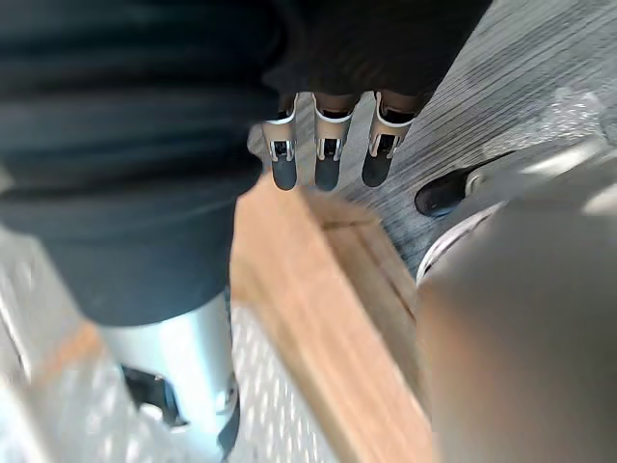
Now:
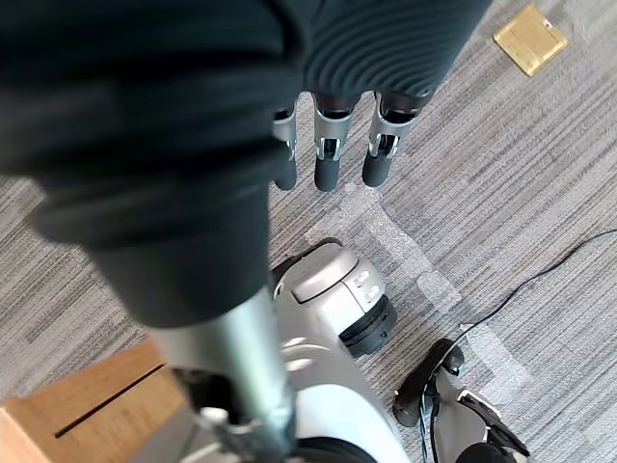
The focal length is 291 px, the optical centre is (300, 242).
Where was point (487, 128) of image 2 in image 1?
out of view
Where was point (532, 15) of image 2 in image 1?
out of view
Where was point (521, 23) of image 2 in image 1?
out of view
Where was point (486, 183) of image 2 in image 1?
out of view
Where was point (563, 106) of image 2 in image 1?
out of view
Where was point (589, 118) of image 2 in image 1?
out of view
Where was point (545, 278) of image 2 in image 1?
out of view
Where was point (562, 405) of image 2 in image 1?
out of view
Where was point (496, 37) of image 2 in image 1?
out of view
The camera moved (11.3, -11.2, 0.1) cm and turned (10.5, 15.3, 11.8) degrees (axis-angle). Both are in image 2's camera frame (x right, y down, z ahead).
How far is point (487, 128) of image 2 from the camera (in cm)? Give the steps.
Match in image 1: out of view, so can't triangulate
Depth by eye: about 62.2 cm
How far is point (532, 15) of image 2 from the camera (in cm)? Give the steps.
Match in image 1: out of view, so can't triangulate
Depth by eye: about 62.5 cm
